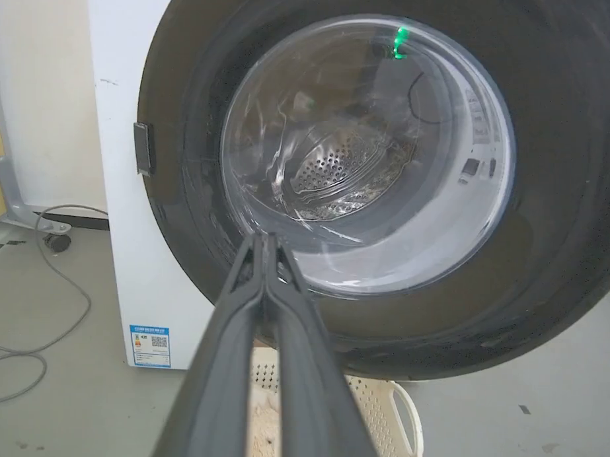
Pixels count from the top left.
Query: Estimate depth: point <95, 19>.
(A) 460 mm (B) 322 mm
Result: B
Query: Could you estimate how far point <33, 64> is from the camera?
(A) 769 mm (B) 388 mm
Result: A
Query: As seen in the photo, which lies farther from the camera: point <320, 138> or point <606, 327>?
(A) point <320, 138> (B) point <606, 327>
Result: B
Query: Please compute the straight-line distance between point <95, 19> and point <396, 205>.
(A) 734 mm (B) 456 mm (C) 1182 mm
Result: B
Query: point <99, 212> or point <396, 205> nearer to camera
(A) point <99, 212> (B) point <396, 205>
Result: B
